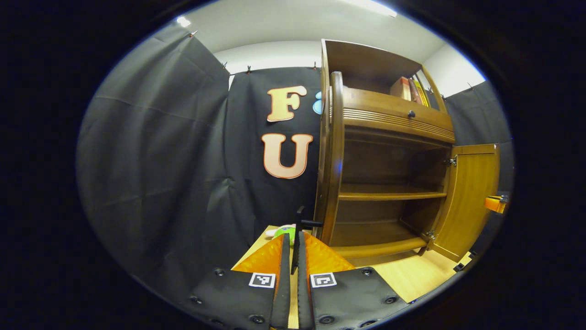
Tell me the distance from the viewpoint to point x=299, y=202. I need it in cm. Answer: About 101.0 centimeters
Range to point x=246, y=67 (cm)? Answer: About 113.1 centimeters
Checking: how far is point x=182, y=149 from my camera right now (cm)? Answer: About 58.6 centimeters
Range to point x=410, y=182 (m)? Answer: About 0.662 meters
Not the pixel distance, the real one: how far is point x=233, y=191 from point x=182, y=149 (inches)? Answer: About 19.4 inches
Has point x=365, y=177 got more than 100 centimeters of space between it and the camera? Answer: No
